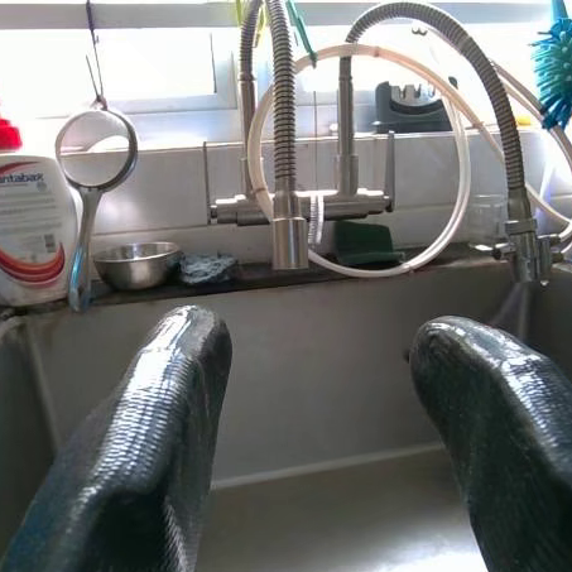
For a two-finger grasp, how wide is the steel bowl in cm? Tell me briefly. Around 7.3 centimeters across.
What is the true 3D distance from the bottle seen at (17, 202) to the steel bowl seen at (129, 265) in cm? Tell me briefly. About 10.5 centimeters.
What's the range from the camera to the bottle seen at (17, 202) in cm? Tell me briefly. Close to 42.9 centimeters.
